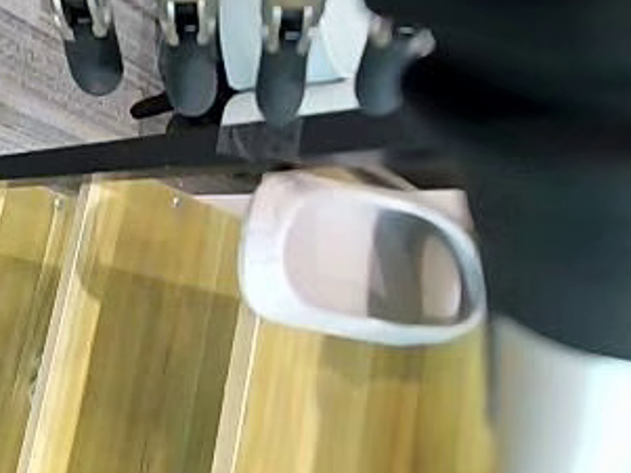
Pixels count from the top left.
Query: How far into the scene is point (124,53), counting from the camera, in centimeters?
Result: About 75.8 centimeters
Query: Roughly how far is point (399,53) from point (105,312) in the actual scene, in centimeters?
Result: About 39.0 centimeters
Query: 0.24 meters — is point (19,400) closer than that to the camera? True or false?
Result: False
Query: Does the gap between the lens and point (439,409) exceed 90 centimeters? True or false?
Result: False
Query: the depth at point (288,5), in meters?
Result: About 0.141 meters
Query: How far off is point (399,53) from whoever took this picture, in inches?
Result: About 4.9 inches
